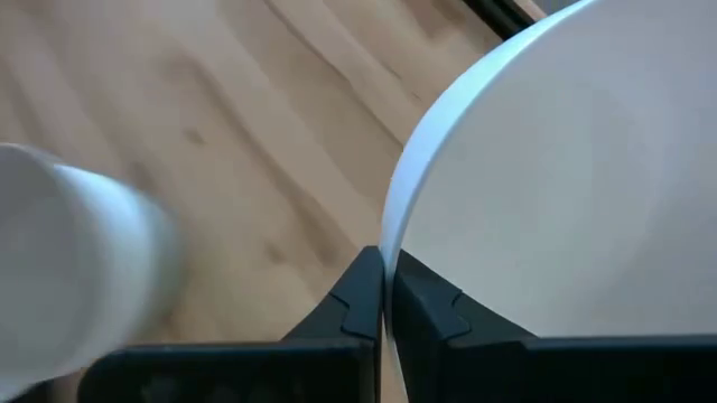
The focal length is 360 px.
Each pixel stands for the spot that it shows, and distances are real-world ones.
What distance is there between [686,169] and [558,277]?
2.37 inches

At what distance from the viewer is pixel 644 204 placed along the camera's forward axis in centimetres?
13.9

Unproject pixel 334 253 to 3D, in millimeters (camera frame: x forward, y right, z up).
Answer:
(326, -20, -47)

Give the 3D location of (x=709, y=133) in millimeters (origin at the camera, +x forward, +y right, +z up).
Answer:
(128, 125, 24)

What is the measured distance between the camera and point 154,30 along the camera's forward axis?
0.39 m

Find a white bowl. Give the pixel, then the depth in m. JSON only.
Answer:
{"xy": [560, 179], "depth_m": 0.132}

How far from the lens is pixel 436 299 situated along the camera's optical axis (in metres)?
0.07

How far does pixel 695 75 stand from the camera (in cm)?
12.0

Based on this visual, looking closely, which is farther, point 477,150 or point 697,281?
point 697,281

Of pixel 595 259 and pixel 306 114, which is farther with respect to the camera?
pixel 306 114

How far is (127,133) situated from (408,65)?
293 mm

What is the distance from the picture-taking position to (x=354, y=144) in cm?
33.6

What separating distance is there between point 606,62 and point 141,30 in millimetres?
437

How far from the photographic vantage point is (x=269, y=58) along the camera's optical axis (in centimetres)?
36.1

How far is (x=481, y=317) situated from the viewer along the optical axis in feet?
0.21

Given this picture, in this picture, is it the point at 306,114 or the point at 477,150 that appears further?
the point at 306,114

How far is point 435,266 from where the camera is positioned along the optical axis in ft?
0.41

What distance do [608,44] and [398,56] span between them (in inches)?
9.75
